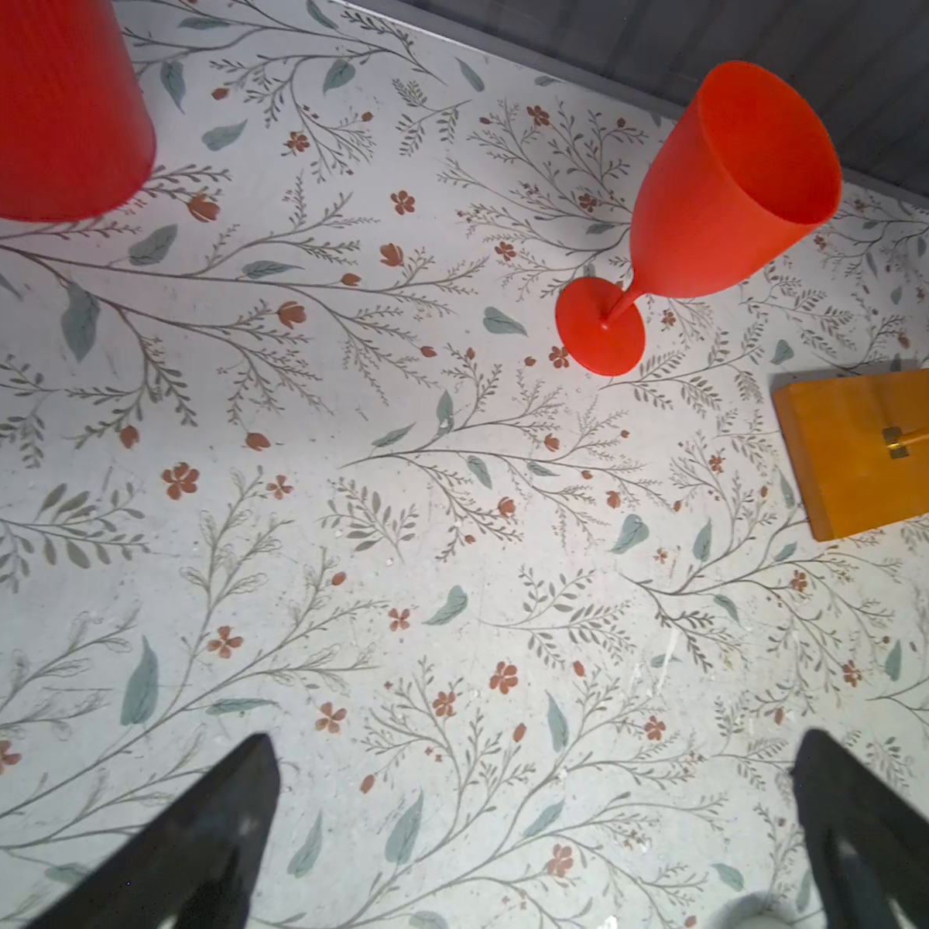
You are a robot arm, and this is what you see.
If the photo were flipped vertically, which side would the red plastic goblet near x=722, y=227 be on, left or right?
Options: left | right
right
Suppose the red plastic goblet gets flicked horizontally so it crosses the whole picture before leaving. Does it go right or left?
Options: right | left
left
